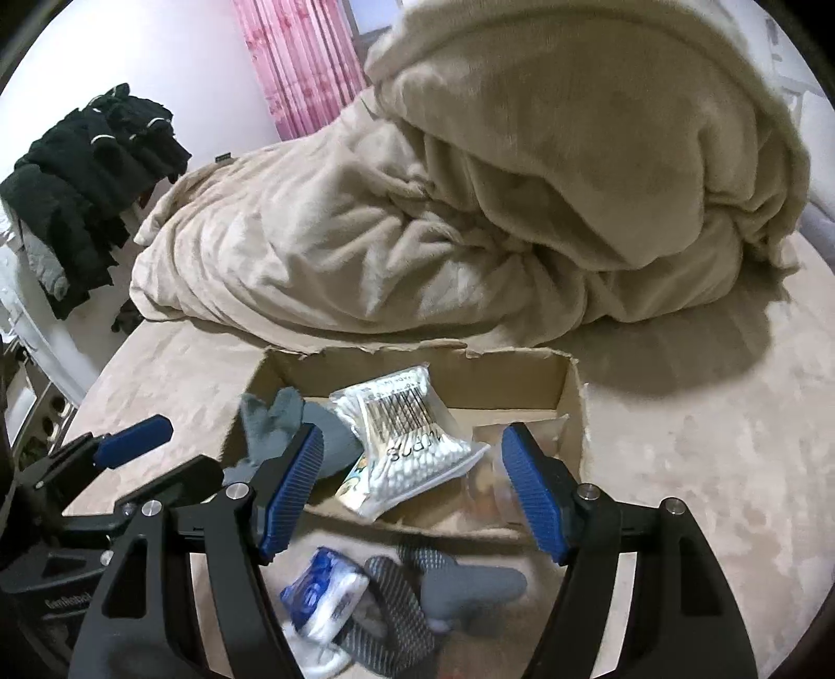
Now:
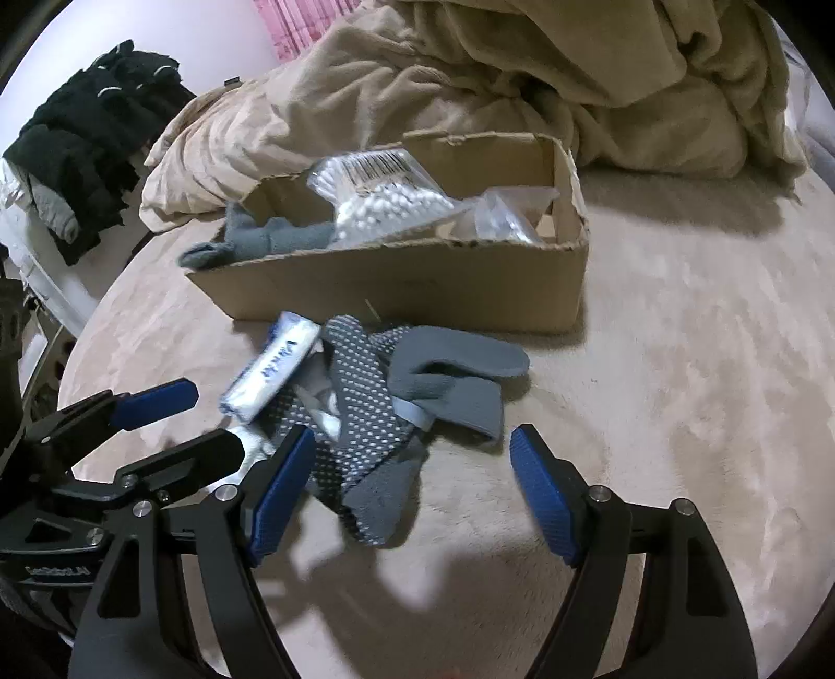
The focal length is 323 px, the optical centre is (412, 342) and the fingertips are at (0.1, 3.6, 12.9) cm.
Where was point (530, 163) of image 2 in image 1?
[543, 374]
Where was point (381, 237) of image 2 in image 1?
[409, 492]
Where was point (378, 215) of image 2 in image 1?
[407, 474]
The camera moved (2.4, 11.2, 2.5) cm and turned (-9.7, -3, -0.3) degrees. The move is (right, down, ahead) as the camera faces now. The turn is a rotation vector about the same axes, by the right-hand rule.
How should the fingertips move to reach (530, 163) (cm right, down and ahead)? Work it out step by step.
Same point in image 1: (543, 374)
Lens distortion: too large to triangulate
Estimated depth ≈ 18.9 cm
Right of the camera ≈ 8.2 cm
Down from the camera ≈ -12.5 cm
Offset = (right, down, depth) - fingertips = (8.2, -12.5, 18.9) - (0.1, 3.6, 12.9) = (8.1, -16.1, 6.0) cm
Would closing now pinch that exact spot? no
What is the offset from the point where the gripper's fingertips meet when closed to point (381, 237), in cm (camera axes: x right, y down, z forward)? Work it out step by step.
Same point in image 1: (409, 492)
Lens distortion: too large to triangulate
Estimated depth ≈ 15.8 cm
Right of the camera ≈ -1.6 cm
Down from the camera ≈ -5.4 cm
Offset = (right, down, depth) - fingertips = (-1.6, -5.4, 15.8) - (0.1, 3.6, 12.9) = (-1.7, -9.0, 2.9) cm
Would closing now pinch that exact spot? no
